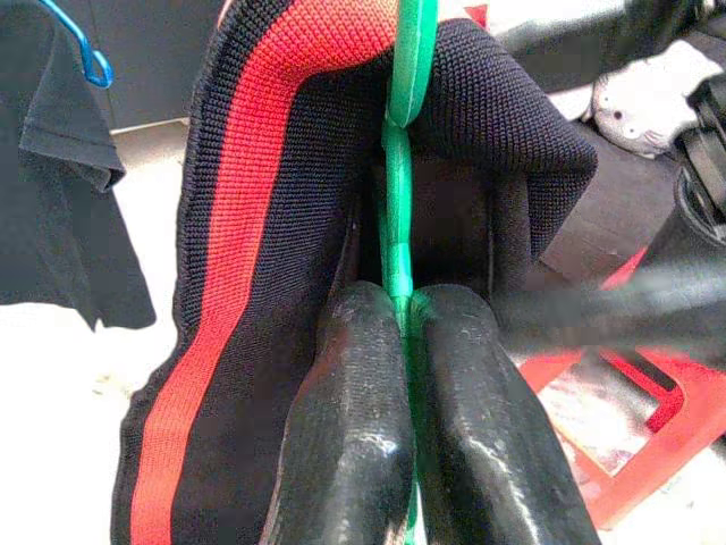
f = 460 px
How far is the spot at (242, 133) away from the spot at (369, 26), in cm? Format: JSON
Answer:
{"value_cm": 2.6}
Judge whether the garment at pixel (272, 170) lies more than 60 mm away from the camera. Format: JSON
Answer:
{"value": true}
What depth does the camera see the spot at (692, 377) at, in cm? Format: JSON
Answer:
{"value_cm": 68.9}
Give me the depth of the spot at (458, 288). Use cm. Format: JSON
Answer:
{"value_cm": 8.8}
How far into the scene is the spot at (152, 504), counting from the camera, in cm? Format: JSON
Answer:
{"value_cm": 11.4}
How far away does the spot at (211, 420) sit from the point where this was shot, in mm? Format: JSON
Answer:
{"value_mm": 107}
